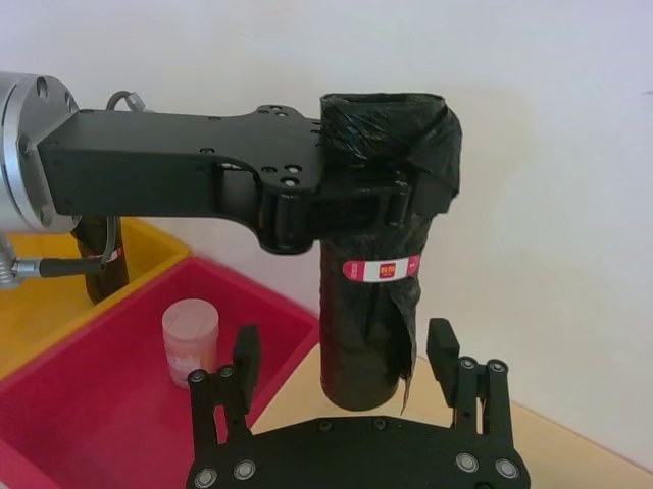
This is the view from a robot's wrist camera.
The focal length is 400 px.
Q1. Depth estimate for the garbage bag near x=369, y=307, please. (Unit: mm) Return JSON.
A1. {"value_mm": 179}

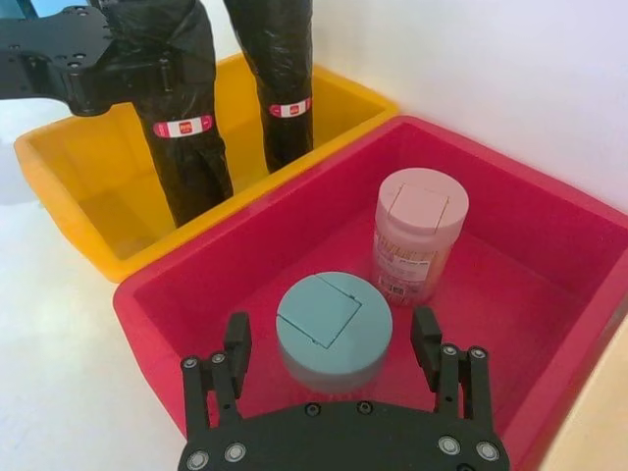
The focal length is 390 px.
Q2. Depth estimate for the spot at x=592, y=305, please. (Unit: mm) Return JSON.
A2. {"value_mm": 177}

